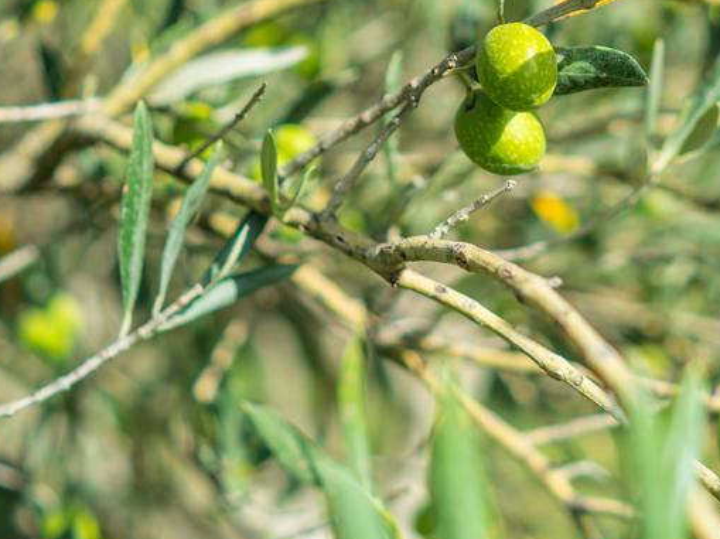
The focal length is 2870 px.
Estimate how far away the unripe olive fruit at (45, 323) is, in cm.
87.3
